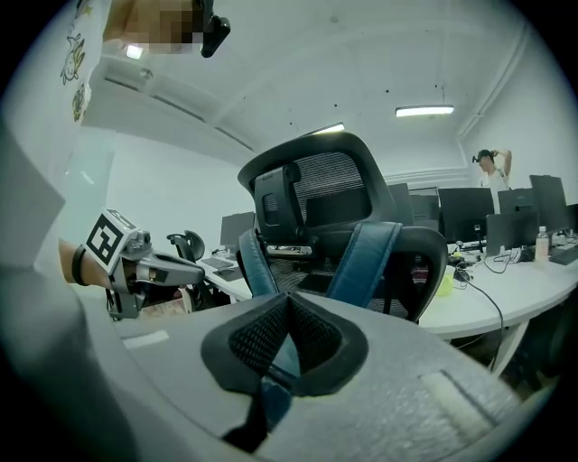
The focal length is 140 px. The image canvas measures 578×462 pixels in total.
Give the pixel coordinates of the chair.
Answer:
(316, 180)

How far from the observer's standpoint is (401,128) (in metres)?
2.057

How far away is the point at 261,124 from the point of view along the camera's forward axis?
2465mm

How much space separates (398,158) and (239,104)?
347.0 centimetres

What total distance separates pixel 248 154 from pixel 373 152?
2985 millimetres

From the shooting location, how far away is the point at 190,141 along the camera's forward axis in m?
1.831

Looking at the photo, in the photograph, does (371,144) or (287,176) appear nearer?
(287,176)

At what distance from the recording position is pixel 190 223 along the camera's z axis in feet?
6.149

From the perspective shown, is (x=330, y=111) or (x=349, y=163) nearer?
(x=349, y=163)

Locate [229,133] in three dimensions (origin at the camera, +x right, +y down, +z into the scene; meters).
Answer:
(-1.289, -2.051, 2.519)

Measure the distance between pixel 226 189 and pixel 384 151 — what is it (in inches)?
140.66

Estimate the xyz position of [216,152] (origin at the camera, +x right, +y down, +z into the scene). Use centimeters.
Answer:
(-140.3, -144.5, 227.8)

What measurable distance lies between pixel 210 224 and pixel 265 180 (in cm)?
232.7

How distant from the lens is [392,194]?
0.520m

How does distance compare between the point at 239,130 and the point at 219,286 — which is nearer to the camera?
the point at 219,286

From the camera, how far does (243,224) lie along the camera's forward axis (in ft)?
3.781

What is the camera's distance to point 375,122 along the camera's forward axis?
84.01 inches

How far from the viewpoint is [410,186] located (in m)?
2.426
